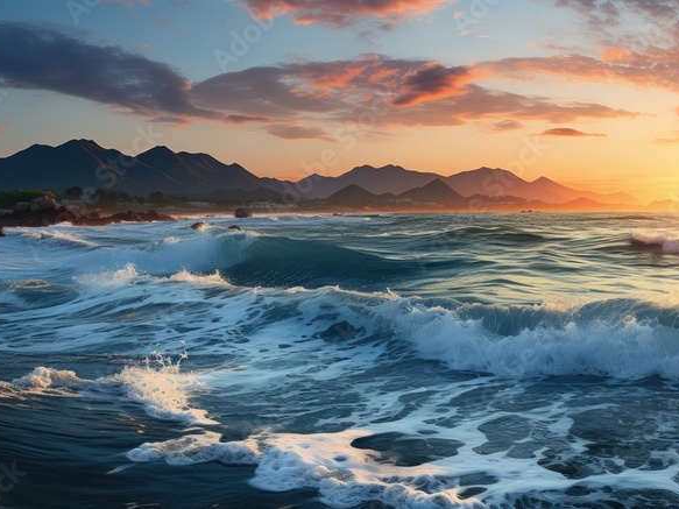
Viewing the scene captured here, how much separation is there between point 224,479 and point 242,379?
14.4 feet

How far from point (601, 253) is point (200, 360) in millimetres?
25127

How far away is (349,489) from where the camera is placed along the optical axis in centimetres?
588

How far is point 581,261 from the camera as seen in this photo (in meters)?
27.4

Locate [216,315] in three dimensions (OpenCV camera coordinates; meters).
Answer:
(-3.08, 1.53, 16.53)

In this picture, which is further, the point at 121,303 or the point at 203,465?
the point at 121,303

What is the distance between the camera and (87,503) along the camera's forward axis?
5.62 meters

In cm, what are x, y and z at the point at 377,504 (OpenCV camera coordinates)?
(35, 220, 561)

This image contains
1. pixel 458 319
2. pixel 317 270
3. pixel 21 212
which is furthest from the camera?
pixel 21 212

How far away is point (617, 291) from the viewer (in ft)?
57.4

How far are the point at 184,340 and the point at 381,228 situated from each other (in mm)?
59111

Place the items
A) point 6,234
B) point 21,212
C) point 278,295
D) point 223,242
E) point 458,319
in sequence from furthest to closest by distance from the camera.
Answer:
point 21,212, point 6,234, point 223,242, point 278,295, point 458,319

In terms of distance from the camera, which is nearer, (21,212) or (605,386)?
(605,386)

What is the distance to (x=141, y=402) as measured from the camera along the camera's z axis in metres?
8.95

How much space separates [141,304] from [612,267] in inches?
692

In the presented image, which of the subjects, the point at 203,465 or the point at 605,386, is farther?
the point at 605,386

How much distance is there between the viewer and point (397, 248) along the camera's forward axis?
126 ft

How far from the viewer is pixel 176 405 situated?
8798 mm

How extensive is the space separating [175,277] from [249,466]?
17337 millimetres

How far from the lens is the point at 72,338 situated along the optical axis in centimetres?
1389

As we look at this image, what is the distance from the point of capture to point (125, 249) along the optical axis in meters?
34.1

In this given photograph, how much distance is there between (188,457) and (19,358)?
6.26 meters

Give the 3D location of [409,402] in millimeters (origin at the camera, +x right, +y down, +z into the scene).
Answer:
(1035, 2169, 9303)
